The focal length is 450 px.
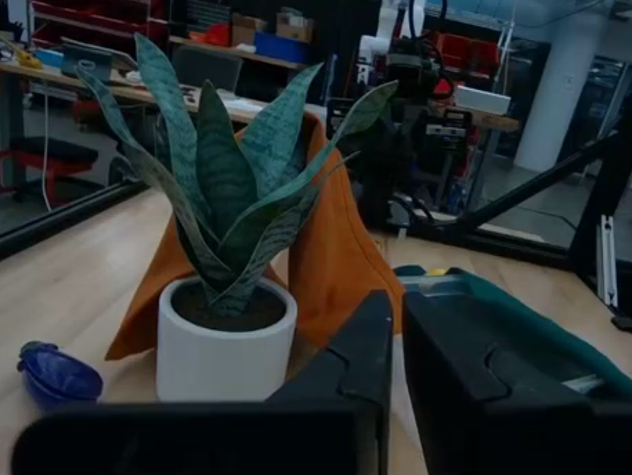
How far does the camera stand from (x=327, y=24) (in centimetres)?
397.4

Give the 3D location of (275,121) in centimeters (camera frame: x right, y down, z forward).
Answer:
(-2.7, -8.0, 31.2)

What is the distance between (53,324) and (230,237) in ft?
0.685

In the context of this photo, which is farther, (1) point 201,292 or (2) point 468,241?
(2) point 468,241

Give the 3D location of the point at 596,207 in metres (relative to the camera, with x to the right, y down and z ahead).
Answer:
(0.455, -0.049, 0.686)

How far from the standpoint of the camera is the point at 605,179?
671 millimetres

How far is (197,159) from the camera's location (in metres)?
0.283

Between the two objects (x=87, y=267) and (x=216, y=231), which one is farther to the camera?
(x=87, y=267)

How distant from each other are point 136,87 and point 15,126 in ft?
3.546

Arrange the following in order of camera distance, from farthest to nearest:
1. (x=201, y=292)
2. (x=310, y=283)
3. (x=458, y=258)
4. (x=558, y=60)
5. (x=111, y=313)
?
(x=558, y=60) → (x=458, y=258) → (x=111, y=313) → (x=310, y=283) → (x=201, y=292)

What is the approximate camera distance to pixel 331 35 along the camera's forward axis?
3.984 m

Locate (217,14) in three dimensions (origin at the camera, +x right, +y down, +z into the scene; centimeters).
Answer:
(-84.3, -192.6, 394.7)

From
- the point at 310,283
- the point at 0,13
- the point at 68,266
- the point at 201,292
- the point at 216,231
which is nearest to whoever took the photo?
the point at 216,231

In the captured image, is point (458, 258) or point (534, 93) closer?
point (458, 258)

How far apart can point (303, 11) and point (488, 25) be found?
5.890 feet

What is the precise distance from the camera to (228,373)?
0.300 meters

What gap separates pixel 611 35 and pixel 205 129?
557.2cm

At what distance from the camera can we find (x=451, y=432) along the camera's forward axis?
0.068 metres

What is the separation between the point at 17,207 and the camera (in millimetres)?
2598

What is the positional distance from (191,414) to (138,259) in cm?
51.3

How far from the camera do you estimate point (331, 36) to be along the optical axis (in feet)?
13.077

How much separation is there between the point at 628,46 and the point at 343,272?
5.505m

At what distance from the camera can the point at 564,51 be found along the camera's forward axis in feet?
14.723
